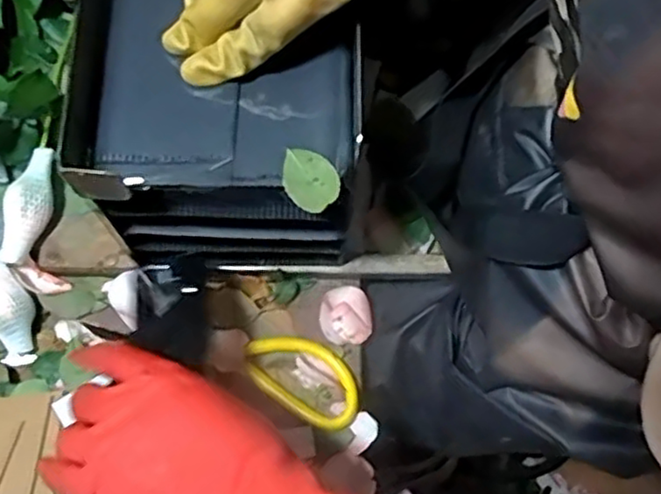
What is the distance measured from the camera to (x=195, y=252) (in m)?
0.47

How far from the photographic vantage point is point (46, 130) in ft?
1.66

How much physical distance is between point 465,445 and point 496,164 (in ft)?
0.74

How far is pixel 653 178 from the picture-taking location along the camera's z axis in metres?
0.22

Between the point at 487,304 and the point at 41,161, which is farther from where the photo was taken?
the point at 41,161

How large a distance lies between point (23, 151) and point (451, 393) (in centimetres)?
35.6

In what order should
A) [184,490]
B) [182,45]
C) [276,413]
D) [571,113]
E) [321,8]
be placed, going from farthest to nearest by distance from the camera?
[276,413], [182,45], [321,8], [184,490], [571,113]

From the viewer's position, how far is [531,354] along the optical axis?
1.387 ft

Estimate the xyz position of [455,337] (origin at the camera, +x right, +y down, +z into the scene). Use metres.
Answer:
(0.092, 0.067, 0.489)

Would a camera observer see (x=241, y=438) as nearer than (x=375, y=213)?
Yes

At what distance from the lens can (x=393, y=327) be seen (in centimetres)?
51.2

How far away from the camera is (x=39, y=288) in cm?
50.3

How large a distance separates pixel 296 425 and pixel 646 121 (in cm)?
33.9

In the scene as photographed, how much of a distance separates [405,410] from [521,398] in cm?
9.9

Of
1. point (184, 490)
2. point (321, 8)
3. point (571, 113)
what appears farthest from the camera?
point (321, 8)

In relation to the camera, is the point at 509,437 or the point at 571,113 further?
the point at 509,437

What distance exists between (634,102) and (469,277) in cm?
23.5

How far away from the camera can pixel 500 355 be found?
17.17 inches

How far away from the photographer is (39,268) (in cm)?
50.2

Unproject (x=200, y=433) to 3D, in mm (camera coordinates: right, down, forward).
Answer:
(-65, 94, 338)

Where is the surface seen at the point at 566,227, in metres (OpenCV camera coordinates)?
(0.128, -0.010, 0.362)

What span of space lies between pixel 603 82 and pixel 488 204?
0.21 metres

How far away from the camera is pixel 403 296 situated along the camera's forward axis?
0.52 meters
